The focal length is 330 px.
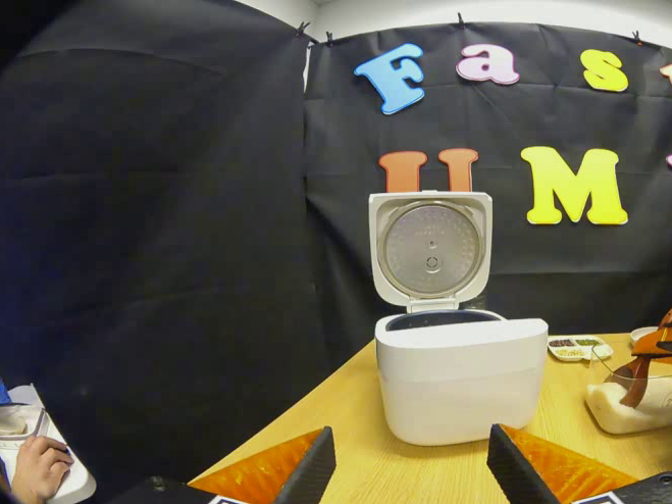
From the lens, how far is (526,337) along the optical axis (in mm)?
311

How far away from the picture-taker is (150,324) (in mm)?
671

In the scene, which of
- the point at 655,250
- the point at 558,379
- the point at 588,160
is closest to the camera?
the point at 558,379

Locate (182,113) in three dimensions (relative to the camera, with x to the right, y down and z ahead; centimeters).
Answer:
(-44.0, -42.4, 73.5)

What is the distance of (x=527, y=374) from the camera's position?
1.024 ft

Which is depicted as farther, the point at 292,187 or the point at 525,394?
the point at 292,187

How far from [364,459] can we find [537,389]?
0.25 metres

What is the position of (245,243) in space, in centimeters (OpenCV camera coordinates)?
(-25.4, -3.2, 88.2)

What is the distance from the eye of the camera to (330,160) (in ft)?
3.44

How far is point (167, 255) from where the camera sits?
724 mm

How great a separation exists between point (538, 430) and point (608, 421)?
0.10m

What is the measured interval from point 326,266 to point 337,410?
631 mm

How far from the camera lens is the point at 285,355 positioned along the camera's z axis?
926mm

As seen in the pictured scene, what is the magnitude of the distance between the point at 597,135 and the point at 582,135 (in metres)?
0.06

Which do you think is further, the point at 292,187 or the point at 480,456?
the point at 292,187

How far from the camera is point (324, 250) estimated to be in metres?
1.06

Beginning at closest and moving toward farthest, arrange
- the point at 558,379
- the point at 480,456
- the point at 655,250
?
the point at 480,456
the point at 558,379
the point at 655,250

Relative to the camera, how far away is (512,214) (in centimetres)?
84.2

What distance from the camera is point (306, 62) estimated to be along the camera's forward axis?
3.555 feet

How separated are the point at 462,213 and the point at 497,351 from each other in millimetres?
316

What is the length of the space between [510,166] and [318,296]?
29.84 inches

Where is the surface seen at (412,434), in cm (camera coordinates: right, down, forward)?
(8.3, 25.4, 33.5)

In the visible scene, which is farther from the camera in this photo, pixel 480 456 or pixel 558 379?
pixel 558 379
